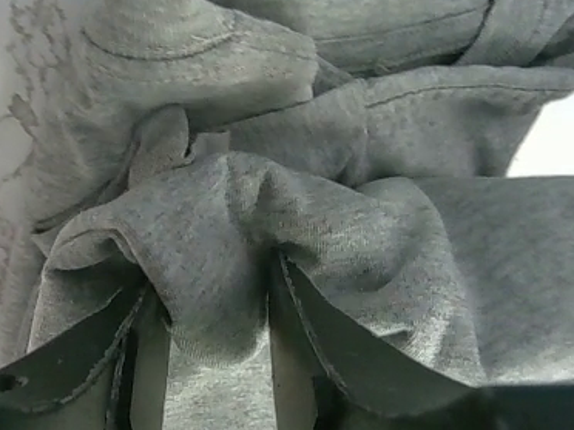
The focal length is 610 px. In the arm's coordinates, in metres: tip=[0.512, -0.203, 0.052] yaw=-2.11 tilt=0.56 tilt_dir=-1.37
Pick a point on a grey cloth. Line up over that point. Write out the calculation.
Grey cloth: at (320, 124)
Spot straight below the gripper: (217, 267)
Offset right in the image ≈ 0.037 m
Offset up in the image ≈ 0.026 m
Image right, in the arm's axes = (cos(yaw), sin(yaw)) = (cos(-2.11), sin(-2.11)) = (-0.513, -0.858)
Image up, in the arm's axes = (-sin(yaw), cos(yaw)) = (0.858, -0.513)
Move = offset right × image right + offset up × image up = 0.037 × (-0.513, -0.858) + 0.026 × (0.858, -0.513) = (0.003, -0.045) m
Goal = tip + move = (0.512, -0.203) + (0.003, -0.045) = (0.515, -0.248) m
Length of the move = √(0.003² + (-0.045)²) = 0.045 m
Lined up to begin with (within 0.02 m)? 0.045 ≥ 0.02, so no
